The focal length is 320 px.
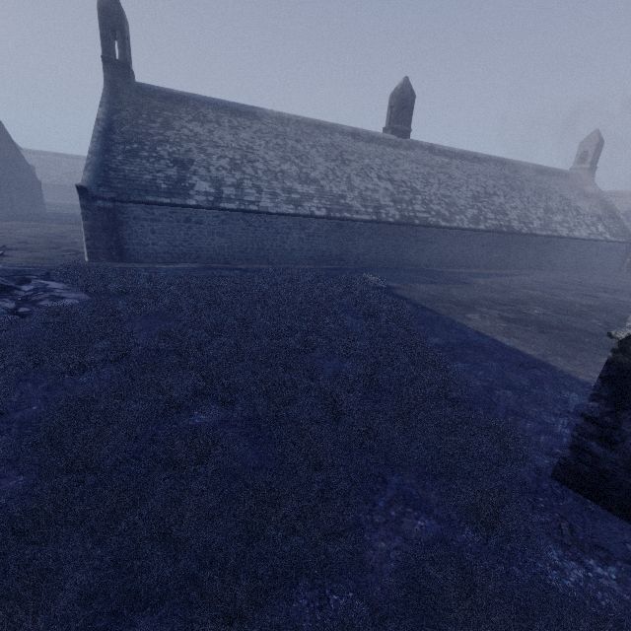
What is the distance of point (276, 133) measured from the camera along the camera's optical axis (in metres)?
20.1

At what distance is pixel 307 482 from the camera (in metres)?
3.67

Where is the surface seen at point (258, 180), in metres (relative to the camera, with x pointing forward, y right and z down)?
(17.56, -3.16, -7.49)

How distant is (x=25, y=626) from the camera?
6.95 ft

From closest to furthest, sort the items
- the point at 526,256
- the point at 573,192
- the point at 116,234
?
the point at 116,234 < the point at 526,256 < the point at 573,192

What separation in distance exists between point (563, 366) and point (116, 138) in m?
20.7

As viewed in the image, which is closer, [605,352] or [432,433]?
[432,433]

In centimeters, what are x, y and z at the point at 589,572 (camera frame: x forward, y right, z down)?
(328, 284, 267)

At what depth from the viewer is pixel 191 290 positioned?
10.3 meters

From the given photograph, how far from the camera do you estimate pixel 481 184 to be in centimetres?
2553

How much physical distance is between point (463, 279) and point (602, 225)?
2090 centimetres

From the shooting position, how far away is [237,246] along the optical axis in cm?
1694

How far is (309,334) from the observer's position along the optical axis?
791cm

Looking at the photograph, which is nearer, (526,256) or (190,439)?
(190,439)

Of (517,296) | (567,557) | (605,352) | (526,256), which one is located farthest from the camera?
(526,256)

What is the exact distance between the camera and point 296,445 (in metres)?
4.09

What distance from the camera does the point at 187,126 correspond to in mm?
17734

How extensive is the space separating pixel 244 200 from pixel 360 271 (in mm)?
7478

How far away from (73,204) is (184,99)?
48415 millimetres

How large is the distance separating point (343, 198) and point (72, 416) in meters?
17.8

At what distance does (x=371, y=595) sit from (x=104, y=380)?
499cm

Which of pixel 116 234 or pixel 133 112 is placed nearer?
pixel 116 234

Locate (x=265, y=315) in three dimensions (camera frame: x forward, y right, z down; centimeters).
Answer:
(892, -141, 1)
